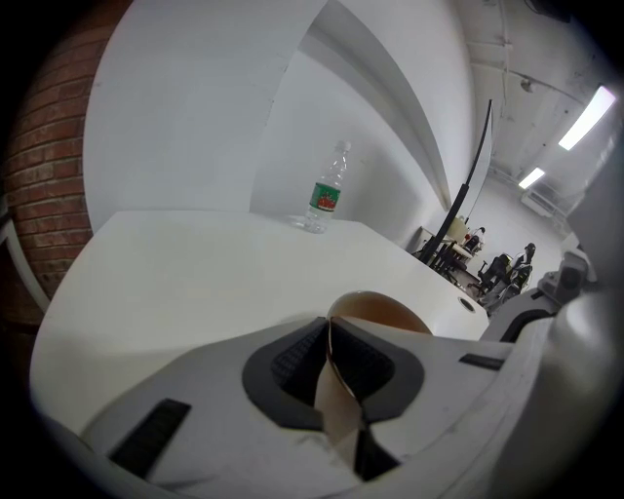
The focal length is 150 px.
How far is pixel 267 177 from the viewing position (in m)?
0.482

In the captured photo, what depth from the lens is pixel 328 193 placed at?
1.018 feet

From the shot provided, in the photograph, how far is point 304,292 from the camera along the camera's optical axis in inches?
7.44

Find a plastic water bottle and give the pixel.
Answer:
(327, 190)

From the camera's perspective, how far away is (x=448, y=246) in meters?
1.853

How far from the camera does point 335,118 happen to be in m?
0.481

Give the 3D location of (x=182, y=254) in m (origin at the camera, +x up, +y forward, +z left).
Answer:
(-0.010, 0.162, 0.185)

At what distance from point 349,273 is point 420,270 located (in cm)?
27.8

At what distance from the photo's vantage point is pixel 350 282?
0.238 metres

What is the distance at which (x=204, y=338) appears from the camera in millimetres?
98

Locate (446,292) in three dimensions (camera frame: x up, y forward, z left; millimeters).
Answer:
(-124, 314, -351)

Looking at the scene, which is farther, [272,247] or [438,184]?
[438,184]

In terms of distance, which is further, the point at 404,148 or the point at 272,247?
the point at 404,148

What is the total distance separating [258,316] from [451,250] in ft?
8.960

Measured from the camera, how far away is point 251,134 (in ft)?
0.810

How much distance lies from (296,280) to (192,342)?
0.468 feet

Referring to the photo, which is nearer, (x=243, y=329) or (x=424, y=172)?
(x=243, y=329)

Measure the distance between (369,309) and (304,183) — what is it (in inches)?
22.22
